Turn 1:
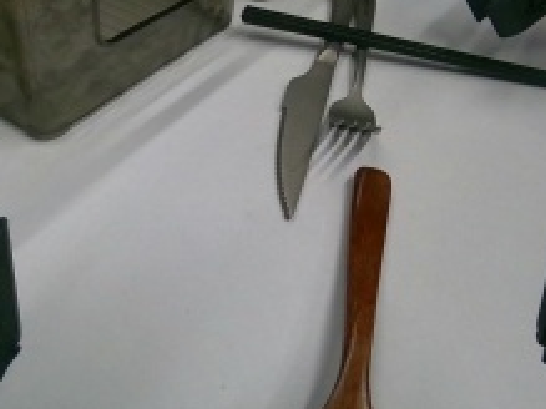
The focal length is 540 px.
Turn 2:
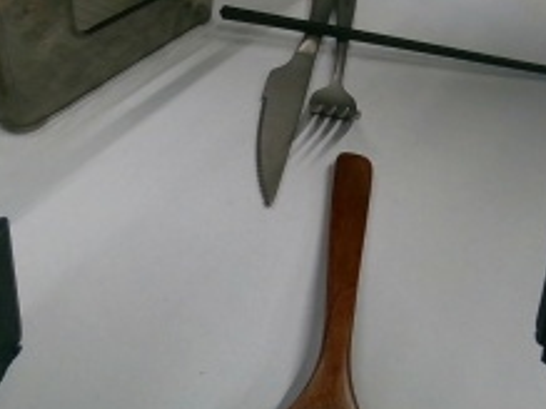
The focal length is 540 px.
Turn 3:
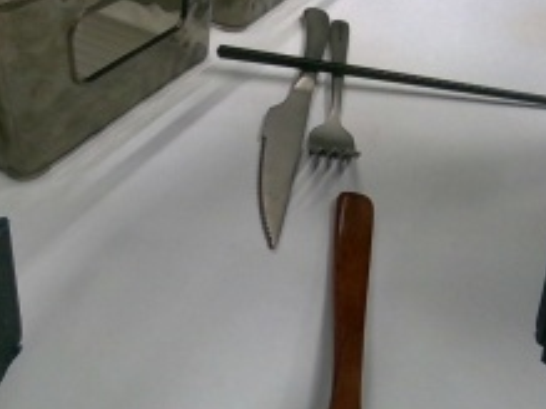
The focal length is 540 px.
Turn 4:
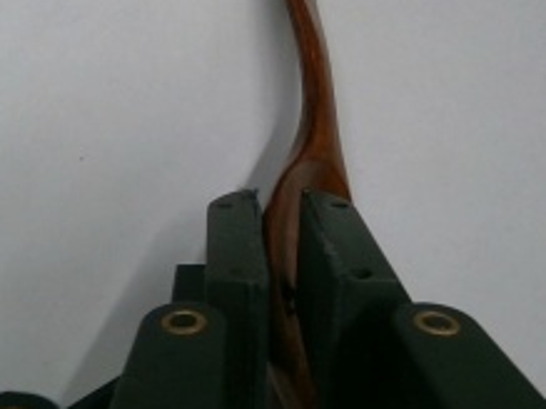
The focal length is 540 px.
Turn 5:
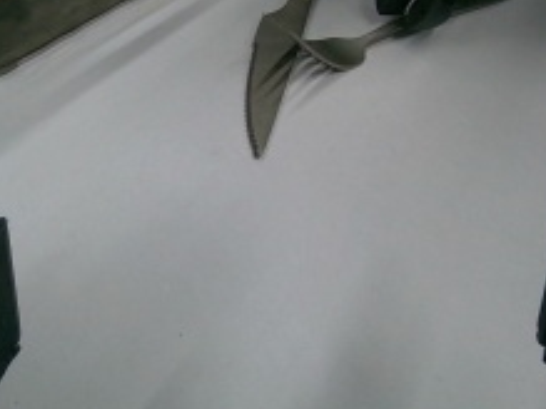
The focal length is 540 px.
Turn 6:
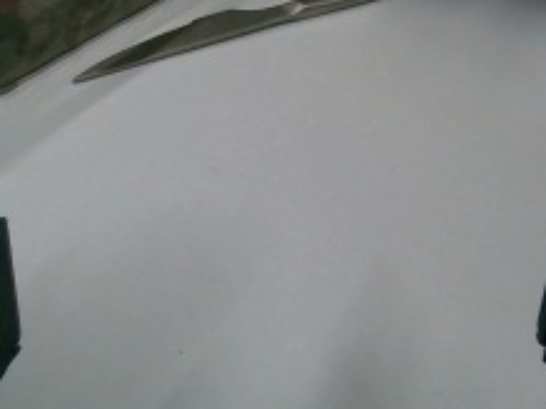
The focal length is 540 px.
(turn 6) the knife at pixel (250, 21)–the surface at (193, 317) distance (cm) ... 17
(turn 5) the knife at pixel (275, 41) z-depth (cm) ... 25
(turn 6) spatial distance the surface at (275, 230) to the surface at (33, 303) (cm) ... 8
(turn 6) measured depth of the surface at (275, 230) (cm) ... 18
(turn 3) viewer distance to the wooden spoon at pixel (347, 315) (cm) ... 19
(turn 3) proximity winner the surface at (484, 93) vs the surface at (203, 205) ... surface at (203, 205)
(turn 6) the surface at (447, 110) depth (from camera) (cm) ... 25
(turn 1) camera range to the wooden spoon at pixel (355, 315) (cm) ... 18
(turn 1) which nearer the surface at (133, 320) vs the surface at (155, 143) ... surface at (133, 320)
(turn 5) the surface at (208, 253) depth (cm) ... 17
